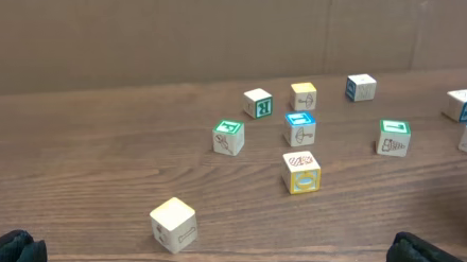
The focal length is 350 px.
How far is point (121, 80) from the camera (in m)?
0.66
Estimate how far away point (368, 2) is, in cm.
54.7
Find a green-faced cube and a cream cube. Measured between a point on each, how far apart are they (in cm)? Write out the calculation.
Green-faced cube: pixel (395, 128), depth ≈ 38.4 cm
Cream cube: pixel (173, 216), depth ≈ 29.6 cm
Difference across the image ≈ 25.2 cm
Depth difference = 38.4 − 29.6 = 8.8 cm
Straight-line distance = √(difference across the image² + depth difference²) = √(25.2² + 8.8²) = 26.7 cm
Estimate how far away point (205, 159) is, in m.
0.42
